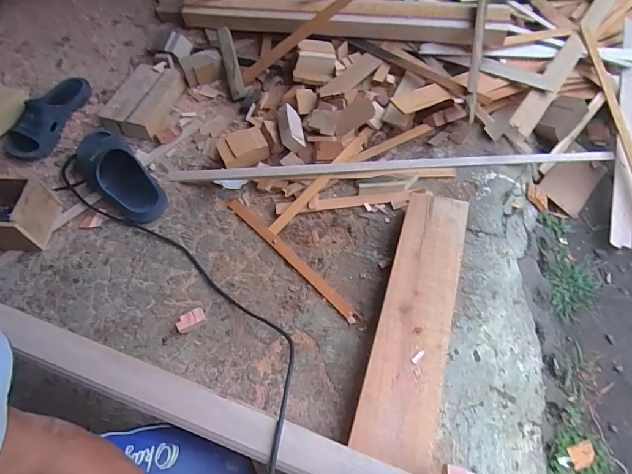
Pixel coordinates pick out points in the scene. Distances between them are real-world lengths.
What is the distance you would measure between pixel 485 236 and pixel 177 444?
0.701 metres

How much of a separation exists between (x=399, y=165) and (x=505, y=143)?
305mm

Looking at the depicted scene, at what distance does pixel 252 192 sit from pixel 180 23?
1.967 ft

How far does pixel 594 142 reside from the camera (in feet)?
3.567

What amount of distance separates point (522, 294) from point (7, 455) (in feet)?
2.756

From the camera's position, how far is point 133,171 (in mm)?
841

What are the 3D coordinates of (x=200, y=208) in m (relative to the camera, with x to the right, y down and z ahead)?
(-0.263, -0.065, 0.884)

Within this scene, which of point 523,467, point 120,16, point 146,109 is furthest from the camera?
point 120,16

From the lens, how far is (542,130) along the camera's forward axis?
1057 millimetres

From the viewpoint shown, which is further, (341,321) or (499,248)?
(499,248)

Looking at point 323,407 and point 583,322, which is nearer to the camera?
point 323,407

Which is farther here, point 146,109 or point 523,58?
point 523,58

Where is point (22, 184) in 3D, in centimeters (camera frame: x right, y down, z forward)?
(-58.9, -10.5, 77.8)

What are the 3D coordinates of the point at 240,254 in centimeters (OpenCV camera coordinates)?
(-16.1, 3.7, 82.5)

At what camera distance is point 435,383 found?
0.617 m

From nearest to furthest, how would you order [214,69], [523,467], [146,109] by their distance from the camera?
[523,467] → [146,109] → [214,69]

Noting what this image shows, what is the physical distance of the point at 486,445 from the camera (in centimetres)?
63.6

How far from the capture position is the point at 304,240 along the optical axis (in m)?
0.860

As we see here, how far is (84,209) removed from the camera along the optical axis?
2.845ft

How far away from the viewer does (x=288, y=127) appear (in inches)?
34.94

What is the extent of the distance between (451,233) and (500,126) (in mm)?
421

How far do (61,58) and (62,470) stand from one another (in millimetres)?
1178

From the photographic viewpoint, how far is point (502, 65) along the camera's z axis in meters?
1.020
